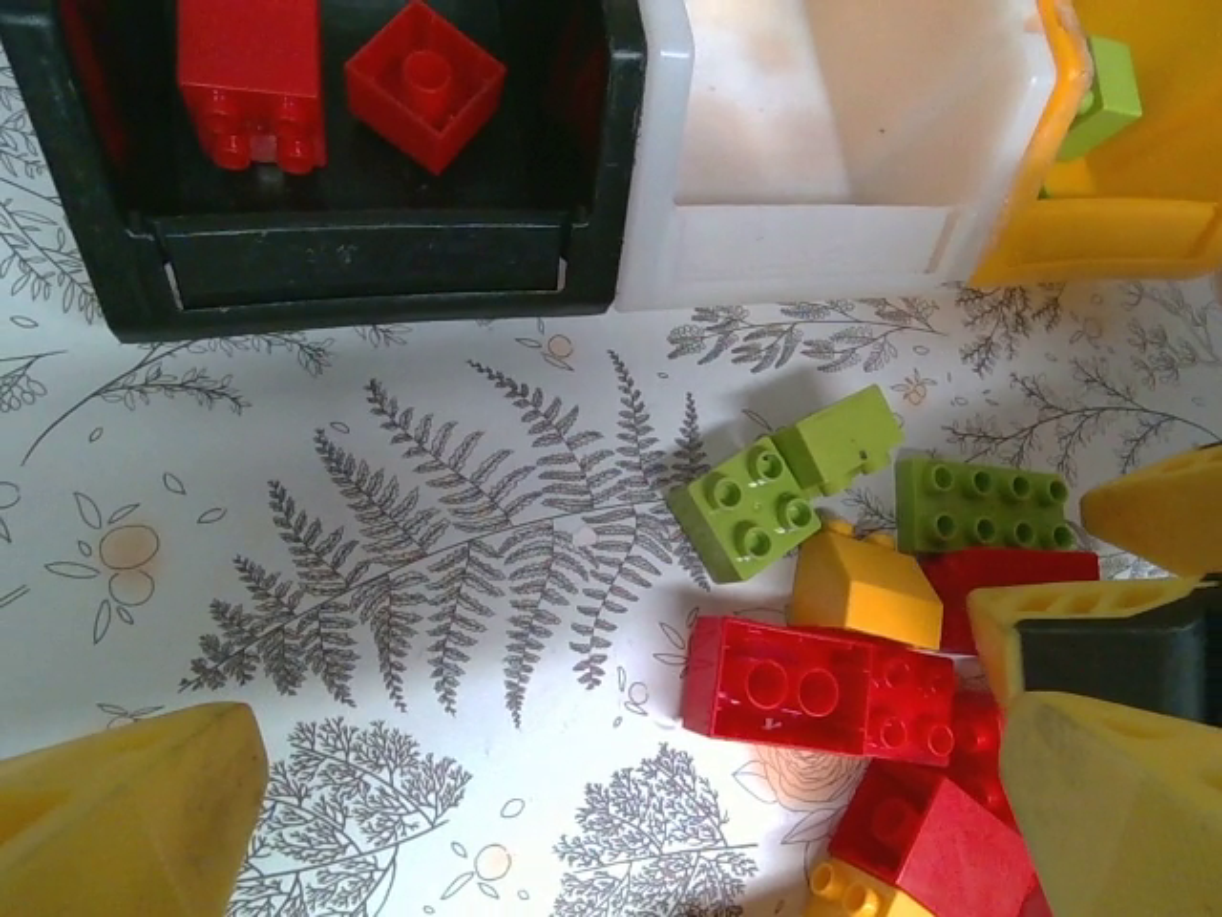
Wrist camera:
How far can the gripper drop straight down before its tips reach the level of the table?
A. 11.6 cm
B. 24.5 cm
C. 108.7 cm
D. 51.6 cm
A. 11.6 cm
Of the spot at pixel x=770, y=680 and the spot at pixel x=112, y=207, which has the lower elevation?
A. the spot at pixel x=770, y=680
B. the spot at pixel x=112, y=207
A. the spot at pixel x=770, y=680
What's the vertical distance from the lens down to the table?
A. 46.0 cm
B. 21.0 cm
B. 21.0 cm
